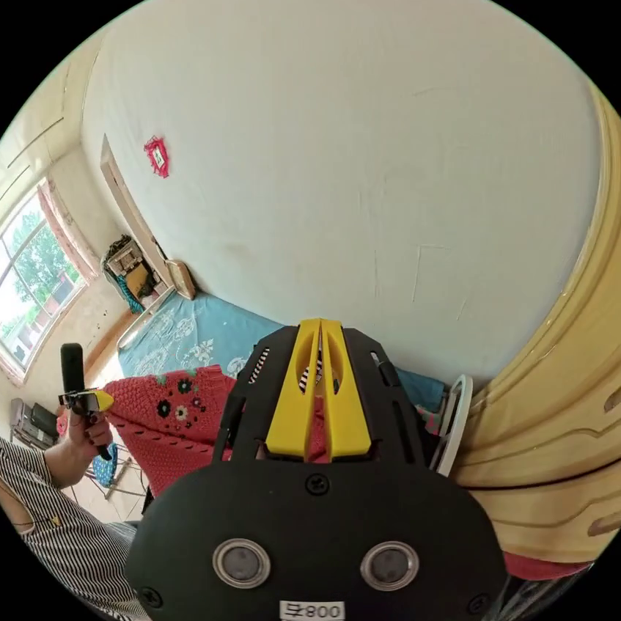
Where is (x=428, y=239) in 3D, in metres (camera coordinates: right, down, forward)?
(0.240, -0.150, 0.368)

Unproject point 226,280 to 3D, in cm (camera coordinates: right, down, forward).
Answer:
(-47.1, -17.2, 109.3)

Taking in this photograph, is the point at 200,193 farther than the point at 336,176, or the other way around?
the point at 200,193

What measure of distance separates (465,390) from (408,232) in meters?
0.452

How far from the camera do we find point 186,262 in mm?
1285

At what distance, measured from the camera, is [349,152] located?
0.327 meters

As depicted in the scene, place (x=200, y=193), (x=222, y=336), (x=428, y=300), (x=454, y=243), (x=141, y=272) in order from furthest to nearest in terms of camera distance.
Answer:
1. (x=141, y=272)
2. (x=222, y=336)
3. (x=200, y=193)
4. (x=428, y=300)
5. (x=454, y=243)

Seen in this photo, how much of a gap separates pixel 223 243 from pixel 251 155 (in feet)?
1.520

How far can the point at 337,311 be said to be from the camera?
730mm

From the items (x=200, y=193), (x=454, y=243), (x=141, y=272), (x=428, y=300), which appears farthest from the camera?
(x=141, y=272)

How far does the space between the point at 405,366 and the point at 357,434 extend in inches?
30.62

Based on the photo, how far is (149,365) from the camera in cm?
106.9

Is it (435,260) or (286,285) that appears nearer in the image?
(435,260)

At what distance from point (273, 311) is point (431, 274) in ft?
2.552

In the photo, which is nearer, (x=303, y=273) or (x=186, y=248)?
(x=303, y=273)

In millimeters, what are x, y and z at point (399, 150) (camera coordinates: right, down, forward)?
(150, -280, 275)

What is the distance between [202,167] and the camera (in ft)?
1.827

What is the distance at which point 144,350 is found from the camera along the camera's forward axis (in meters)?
1.186

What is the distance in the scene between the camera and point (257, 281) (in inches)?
35.39

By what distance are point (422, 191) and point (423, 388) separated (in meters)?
0.676

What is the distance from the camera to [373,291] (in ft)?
1.853

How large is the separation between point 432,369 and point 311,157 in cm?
74.3

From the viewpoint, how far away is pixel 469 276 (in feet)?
1.177
